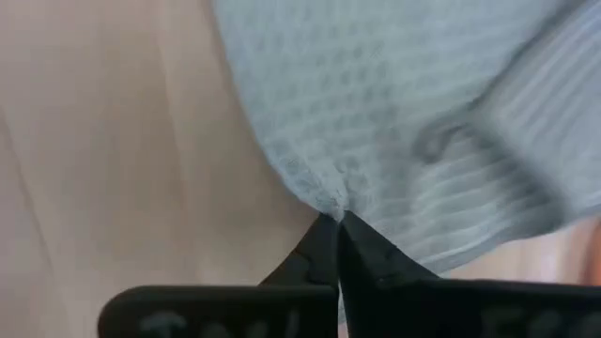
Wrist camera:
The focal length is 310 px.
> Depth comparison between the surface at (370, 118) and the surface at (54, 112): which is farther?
The surface at (370, 118)
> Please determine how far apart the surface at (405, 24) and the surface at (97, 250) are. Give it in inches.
5.2in
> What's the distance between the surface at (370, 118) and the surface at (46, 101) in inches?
4.1in
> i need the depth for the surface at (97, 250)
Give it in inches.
3.9in
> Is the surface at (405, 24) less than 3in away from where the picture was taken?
No
